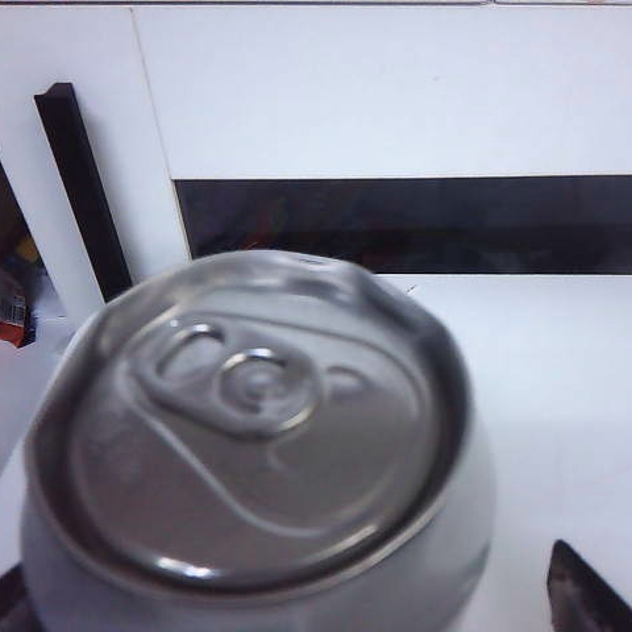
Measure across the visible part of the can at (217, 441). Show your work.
Physical size ≈ 15.8 cm
Edges: (26, 441), (487, 441)
Apparent size = 487 − 26 = 461 px
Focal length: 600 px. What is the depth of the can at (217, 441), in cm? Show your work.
Distance = focal length × physical size ÷ apparent size = 600 × 15.8 ÷ 461 = 20.6 cm
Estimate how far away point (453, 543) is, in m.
0.182
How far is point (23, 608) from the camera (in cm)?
8.0
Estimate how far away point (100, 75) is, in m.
0.233
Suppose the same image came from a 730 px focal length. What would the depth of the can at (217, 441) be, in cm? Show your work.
Distance = focal length × physical size ÷ apparent size = 730 × 15.8 ÷ 461 = 25.0 cm
